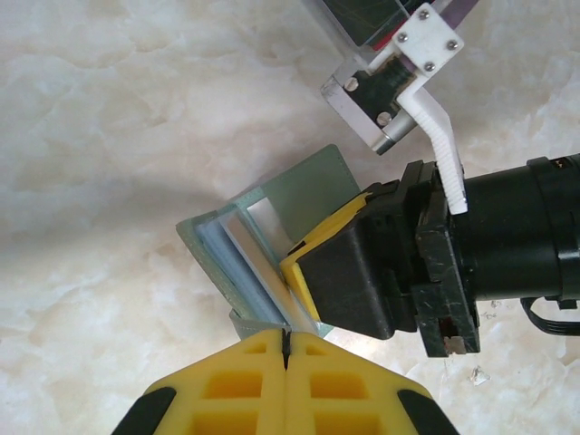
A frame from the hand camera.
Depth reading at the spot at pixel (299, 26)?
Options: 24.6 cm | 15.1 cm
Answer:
24.6 cm
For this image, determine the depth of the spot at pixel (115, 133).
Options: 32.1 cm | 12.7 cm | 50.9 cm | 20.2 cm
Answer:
20.2 cm
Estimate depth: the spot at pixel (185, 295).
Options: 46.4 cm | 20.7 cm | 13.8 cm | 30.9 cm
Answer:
20.7 cm
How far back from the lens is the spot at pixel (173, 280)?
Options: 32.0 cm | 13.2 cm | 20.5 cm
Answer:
20.5 cm
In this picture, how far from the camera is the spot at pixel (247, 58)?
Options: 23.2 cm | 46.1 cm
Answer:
23.2 cm
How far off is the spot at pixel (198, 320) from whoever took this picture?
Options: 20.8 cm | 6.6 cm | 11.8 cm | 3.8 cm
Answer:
20.8 cm
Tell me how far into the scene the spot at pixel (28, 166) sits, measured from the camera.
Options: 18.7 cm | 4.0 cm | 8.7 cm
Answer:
18.7 cm
